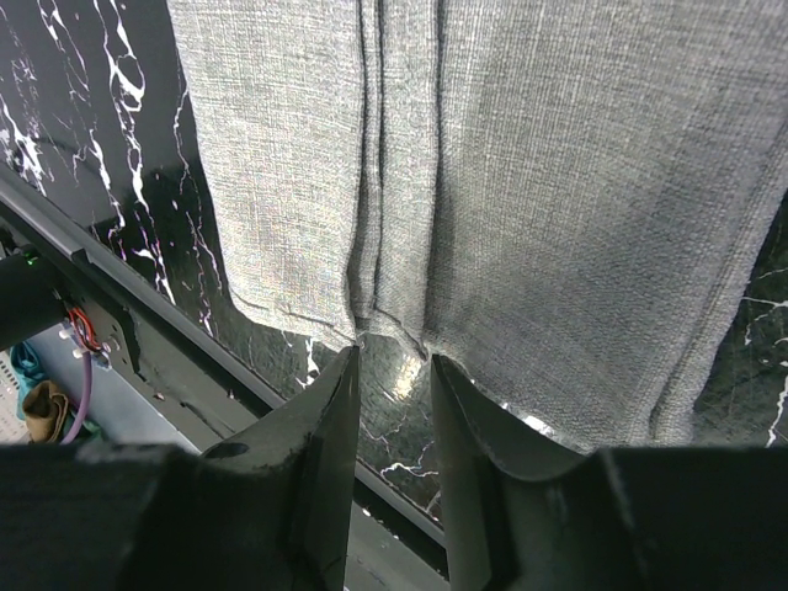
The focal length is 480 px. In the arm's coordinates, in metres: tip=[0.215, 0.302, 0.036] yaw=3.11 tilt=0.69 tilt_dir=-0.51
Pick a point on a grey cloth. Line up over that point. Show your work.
Grey cloth: pixel (530, 190)
Where the gripper would land: (426, 333)
Gap right in the picture ≈ 0.028 m
Gap up in the picture ≈ 0.056 m
Picture right, in the arm's axes = (cos(yaw), sin(yaw)) = (cos(3.11), sin(3.11)) = (-1.000, 0.032)
Picture up, in the arm's axes = (-sin(yaw), cos(yaw)) = (-0.032, -1.000)
Move = gap right × picture right + gap up × picture up = 0.028 × (-1.000, 0.032) + 0.056 × (-0.032, -1.000) = (-0.030, -0.055) m
New position = tip + move = (0.215, 0.302) + (-0.030, -0.055) = (0.185, 0.247) m
Length of the move = √((-0.030)² + (-0.055)²) = 0.063 m
Already lined up (within 0.02 m)? 0.063 ≥ 0.02, so no
